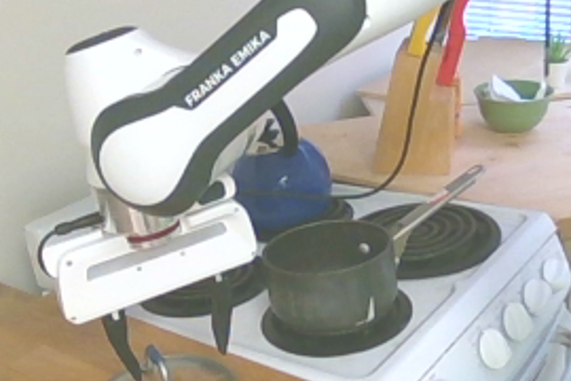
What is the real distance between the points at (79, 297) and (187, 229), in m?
0.12
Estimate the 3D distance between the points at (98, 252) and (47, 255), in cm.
4.6
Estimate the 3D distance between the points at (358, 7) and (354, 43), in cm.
3.1
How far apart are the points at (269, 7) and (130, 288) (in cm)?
34.5
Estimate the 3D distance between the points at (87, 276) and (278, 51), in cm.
32.2
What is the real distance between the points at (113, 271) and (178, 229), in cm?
7.3
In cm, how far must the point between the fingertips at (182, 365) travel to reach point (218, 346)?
4.2
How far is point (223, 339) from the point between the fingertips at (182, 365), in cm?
4.9
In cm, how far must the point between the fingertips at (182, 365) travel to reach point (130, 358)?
6.4
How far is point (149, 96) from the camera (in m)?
0.64
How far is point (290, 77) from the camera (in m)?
0.61
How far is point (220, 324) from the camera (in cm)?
88.4
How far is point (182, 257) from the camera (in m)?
0.83
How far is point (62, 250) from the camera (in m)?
0.78
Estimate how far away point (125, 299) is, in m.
0.82
